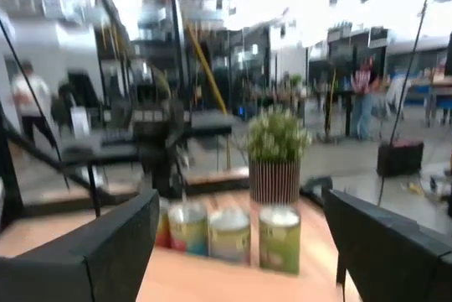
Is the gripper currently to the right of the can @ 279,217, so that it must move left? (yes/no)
no

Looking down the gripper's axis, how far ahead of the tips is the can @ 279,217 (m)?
0.260

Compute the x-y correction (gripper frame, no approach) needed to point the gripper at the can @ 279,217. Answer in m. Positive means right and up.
(0.079, -0.186)

